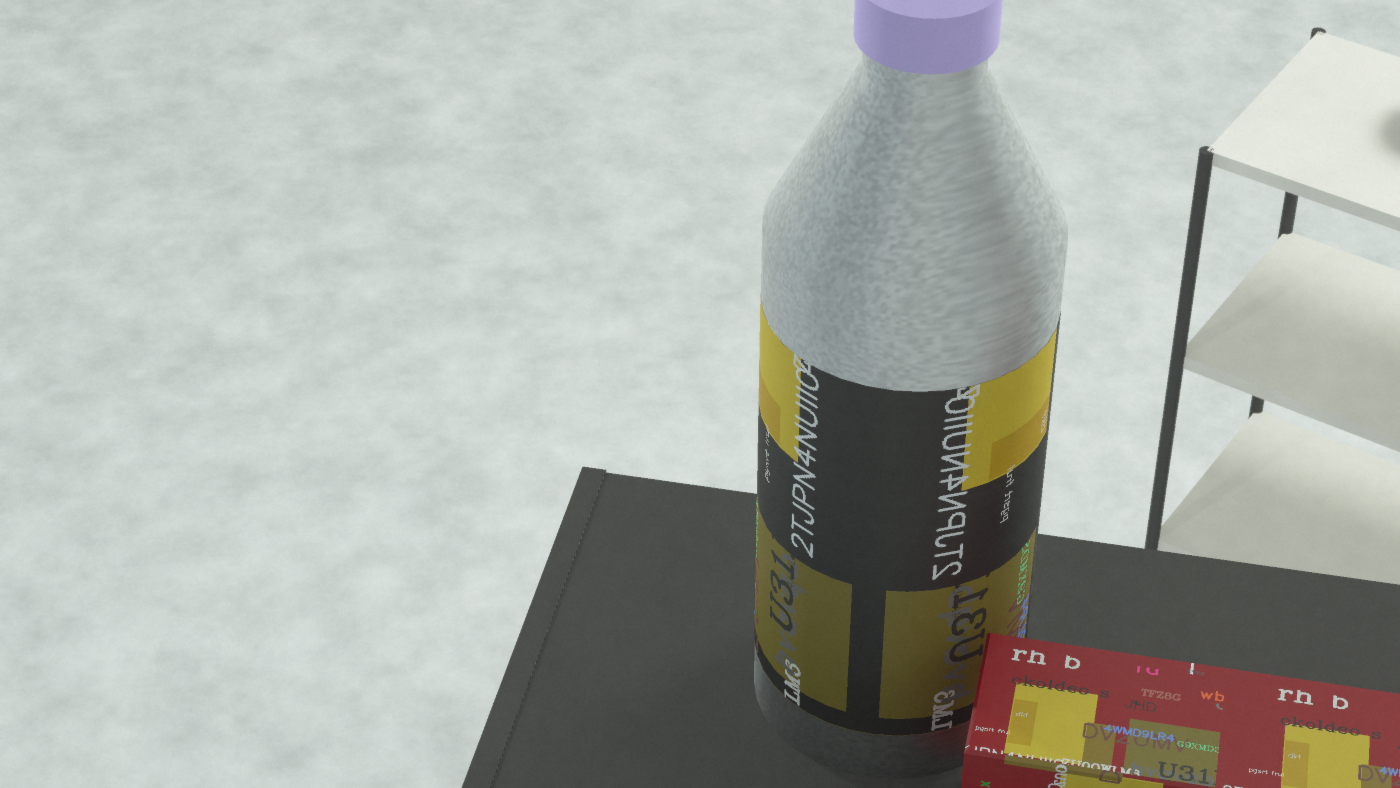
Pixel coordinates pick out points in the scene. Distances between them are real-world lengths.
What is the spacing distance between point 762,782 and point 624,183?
2.576 metres

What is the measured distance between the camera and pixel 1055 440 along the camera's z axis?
2864mm

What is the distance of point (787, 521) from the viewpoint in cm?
63.2

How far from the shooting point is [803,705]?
2.171ft

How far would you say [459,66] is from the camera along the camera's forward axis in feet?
11.182

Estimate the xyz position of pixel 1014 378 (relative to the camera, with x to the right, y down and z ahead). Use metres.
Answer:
(0.067, -0.003, 0.597)

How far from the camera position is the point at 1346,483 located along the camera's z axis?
6.692 ft

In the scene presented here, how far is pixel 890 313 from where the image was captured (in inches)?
22.76

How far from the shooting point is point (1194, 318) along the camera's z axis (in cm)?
302.2

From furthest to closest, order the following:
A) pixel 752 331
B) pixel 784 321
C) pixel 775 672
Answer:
pixel 752 331 > pixel 775 672 > pixel 784 321

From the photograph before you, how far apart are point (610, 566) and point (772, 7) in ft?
9.328

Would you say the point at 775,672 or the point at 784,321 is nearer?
the point at 784,321

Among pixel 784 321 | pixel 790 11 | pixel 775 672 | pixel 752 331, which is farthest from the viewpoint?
pixel 790 11

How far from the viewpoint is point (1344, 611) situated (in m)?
0.711

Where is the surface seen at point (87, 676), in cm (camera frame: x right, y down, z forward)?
(-57.0, 26.3, 260.1)

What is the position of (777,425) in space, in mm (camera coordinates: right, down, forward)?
(17, 7, 619)

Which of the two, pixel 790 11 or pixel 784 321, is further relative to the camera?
pixel 790 11

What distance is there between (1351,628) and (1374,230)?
2.525m

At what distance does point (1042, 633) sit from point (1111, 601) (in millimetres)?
22

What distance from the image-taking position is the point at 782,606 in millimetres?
650

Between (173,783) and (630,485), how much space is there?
72.28 inches

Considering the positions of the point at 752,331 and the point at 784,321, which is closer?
the point at 784,321

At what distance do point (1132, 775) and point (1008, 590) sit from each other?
2.29 inches
